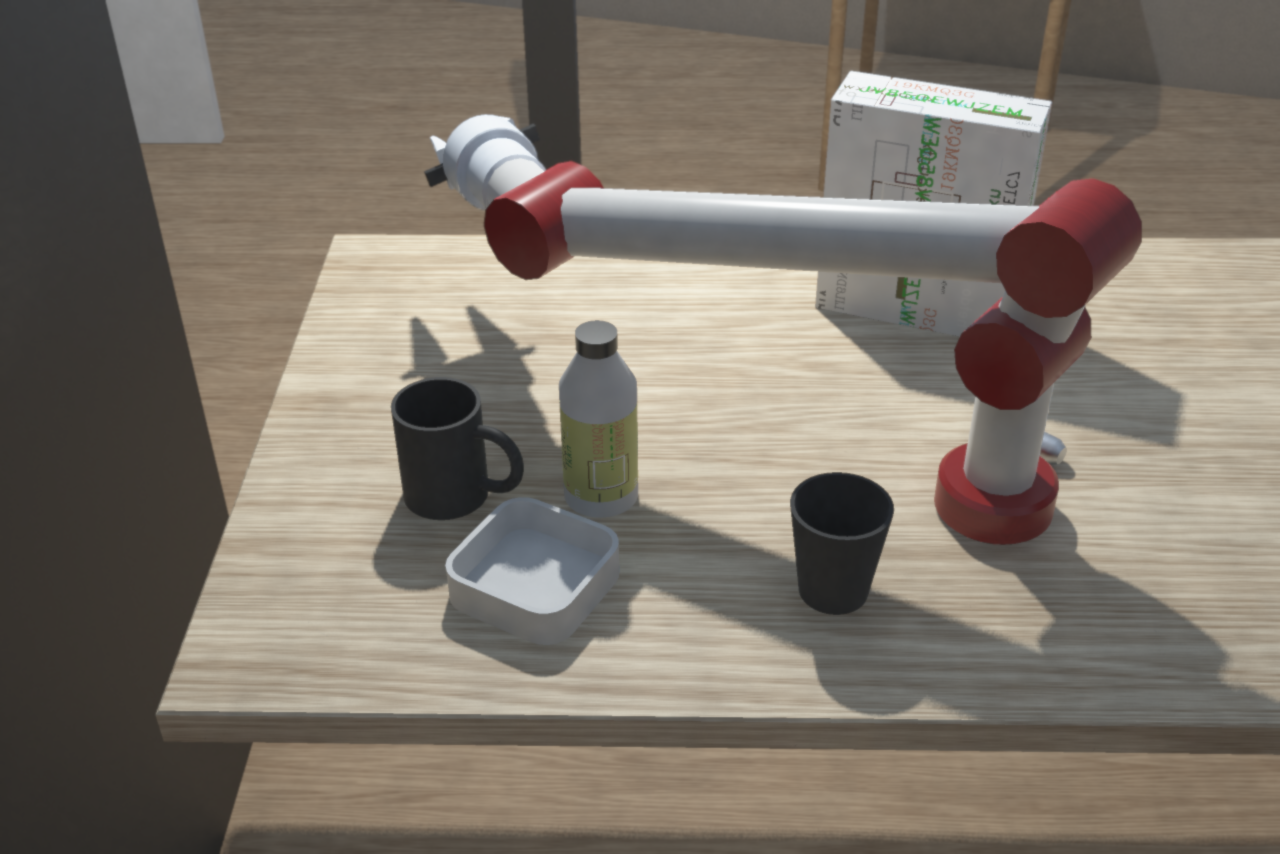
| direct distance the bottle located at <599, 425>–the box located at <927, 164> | 0.373 meters |
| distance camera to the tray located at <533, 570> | 1.032 meters |
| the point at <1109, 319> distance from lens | 1.287 meters |
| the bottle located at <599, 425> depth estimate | 1.028 meters |
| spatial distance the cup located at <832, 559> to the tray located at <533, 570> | 0.217 meters |
